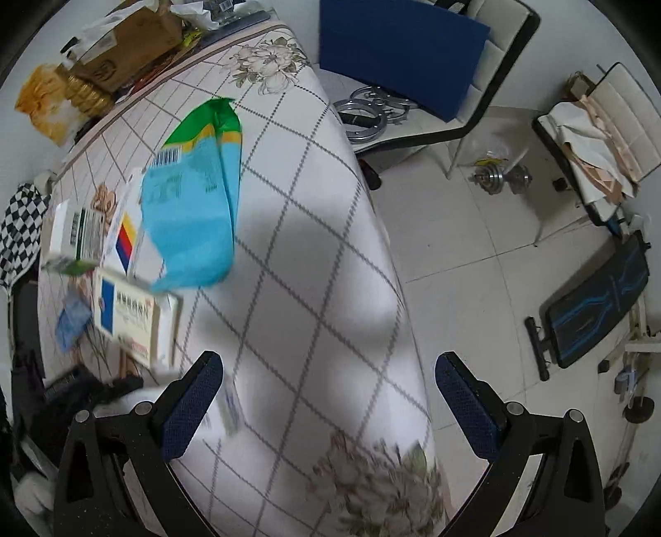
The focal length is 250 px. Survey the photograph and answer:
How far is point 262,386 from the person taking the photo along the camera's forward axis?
0.589ft

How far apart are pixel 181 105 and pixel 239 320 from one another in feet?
1.01

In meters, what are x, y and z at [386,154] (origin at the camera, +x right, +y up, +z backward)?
(0.237, 0.508, -0.916)

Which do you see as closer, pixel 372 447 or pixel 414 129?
pixel 372 447

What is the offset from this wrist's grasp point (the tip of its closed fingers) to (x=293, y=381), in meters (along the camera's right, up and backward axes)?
(-0.026, -0.038, -0.049)

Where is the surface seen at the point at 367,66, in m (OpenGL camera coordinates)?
(0.103, 0.552, -0.475)

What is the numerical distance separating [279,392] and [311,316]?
65 millimetres

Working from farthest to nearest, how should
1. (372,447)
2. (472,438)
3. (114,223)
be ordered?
(114,223) > (372,447) > (472,438)

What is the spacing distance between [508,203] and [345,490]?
117.7cm

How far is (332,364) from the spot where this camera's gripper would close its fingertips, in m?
0.05

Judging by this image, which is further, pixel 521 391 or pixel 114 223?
pixel 521 391

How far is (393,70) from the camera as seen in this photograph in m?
0.45

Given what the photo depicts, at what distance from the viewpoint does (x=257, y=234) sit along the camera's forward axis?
19.6cm

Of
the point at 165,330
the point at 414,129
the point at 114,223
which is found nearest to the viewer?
the point at 165,330

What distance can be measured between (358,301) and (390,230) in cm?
78.8

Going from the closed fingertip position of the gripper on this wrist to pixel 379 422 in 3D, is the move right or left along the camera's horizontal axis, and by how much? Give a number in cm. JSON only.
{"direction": "right", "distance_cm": 3.7}

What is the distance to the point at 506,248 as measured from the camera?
859 millimetres

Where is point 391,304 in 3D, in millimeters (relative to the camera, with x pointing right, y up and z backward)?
(47, -18, -184)

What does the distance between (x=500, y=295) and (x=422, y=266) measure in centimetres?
35.4

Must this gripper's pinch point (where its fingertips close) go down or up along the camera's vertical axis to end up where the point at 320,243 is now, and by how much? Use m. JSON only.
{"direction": "up", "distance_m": 0.064}

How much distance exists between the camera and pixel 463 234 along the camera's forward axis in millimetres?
886

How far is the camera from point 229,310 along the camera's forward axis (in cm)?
19.1

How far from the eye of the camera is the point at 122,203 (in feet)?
0.76

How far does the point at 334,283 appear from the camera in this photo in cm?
18.3

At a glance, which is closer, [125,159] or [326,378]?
[326,378]

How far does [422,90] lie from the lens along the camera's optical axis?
45.5cm

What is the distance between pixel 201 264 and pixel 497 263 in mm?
1027
